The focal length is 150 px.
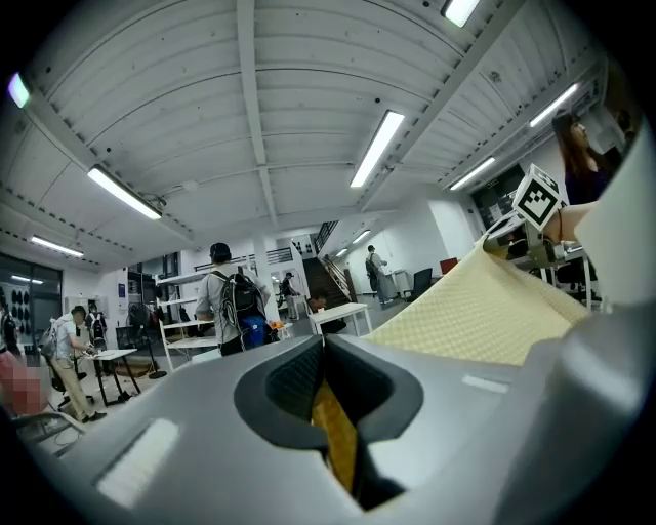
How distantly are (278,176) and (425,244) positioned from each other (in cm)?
349.9

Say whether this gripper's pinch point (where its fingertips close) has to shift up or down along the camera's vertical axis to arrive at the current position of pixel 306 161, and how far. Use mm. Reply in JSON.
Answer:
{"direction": "up", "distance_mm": 1434}

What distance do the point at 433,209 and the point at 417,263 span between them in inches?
55.24

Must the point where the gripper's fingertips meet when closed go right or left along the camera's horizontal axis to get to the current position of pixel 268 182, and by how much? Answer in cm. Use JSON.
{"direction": "left", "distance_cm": 75.9}

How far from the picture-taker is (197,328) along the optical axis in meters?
2.879

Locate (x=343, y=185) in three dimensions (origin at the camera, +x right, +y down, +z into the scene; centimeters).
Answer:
(40.8, -140.9, 276.6)

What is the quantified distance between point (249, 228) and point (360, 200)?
2.579m

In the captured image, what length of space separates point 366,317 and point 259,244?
2454 mm

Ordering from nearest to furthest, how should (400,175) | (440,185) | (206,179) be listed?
(206,179) < (400,175) < (440,185)

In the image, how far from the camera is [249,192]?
2295 millimetres

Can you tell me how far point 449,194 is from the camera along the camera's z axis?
3308 millimetres

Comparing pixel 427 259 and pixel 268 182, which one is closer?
pixel 268 182

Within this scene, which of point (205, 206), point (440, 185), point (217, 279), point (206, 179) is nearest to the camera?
point (217, 279)

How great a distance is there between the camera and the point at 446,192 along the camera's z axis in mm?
3297

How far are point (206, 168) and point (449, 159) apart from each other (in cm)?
425.0

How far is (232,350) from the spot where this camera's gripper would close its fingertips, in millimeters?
1425

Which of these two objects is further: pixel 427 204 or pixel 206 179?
pixel 427 204

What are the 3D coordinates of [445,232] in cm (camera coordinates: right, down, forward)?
(276.5, -60.1, 292.0)

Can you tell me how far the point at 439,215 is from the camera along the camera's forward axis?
118.04 inches

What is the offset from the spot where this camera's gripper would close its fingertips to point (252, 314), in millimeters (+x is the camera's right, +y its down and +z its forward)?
(-579, 401, 1055)

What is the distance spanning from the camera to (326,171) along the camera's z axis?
7.557ft

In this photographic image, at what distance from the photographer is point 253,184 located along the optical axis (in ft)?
7.011

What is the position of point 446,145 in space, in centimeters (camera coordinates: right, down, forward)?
(218.1, -200.8, 191.1)

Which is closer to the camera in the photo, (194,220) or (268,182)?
(268,182)

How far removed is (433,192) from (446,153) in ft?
3.825

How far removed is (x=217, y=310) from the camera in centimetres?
111.5

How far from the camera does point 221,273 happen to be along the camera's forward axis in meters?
1.186
